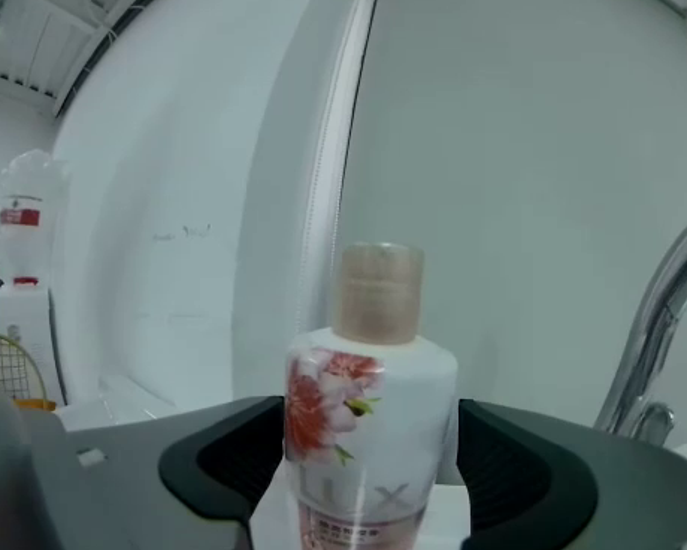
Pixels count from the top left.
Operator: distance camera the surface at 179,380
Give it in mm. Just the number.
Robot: 204
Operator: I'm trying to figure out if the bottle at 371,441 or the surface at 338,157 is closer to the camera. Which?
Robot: bottle at 371,441
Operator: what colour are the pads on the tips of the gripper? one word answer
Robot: black
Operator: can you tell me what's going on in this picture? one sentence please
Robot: a white bottle with a floral design sits between the dark jaws of a gripper, with pale walls behind it and a shiny metal faucet off to the right.
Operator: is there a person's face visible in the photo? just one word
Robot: no
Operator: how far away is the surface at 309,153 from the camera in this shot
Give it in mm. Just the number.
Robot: 267
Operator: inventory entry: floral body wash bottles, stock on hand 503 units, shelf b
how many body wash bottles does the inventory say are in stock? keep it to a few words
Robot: 503 units
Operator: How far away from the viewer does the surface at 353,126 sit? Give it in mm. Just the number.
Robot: 310
